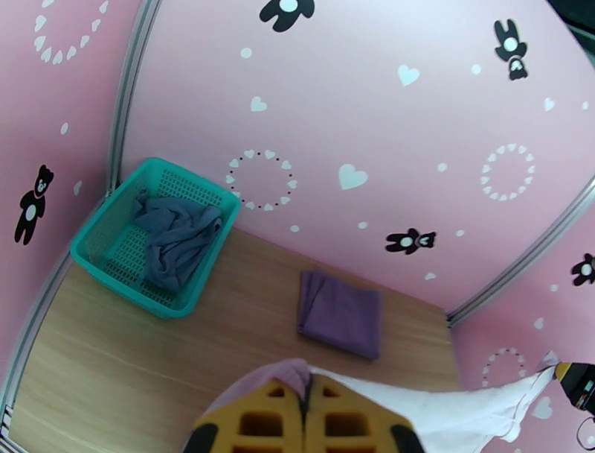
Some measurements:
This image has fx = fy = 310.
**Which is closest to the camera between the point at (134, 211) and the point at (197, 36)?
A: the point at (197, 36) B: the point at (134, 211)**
A

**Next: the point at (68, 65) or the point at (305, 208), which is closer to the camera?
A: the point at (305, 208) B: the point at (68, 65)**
B

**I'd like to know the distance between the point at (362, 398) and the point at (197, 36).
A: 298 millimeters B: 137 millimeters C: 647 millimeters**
C

